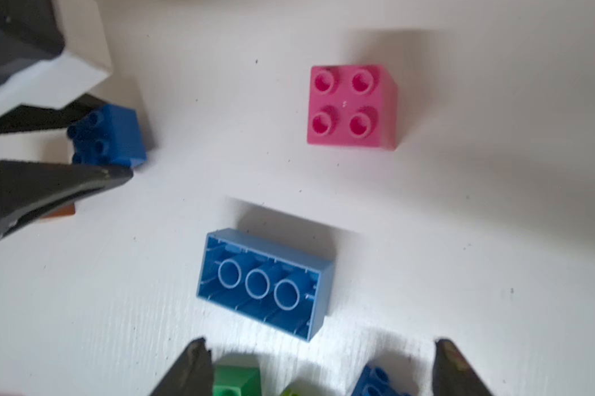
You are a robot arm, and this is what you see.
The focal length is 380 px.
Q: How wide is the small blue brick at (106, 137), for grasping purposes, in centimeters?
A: 3.8 centimeters
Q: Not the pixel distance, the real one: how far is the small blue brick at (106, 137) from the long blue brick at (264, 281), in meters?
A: 0.115 meters
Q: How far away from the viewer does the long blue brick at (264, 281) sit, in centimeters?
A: 18.5 centimeters
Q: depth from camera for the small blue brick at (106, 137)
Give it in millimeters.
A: 210 millimeters
